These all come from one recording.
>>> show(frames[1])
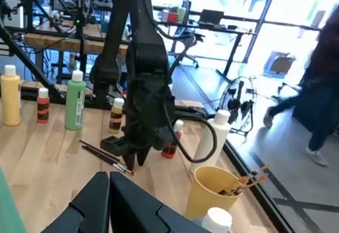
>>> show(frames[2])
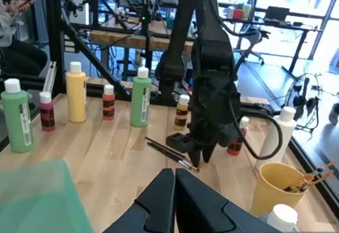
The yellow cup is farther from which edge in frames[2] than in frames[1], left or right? left
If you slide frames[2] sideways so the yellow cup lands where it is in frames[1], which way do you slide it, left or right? left
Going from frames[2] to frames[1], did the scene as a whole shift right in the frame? no
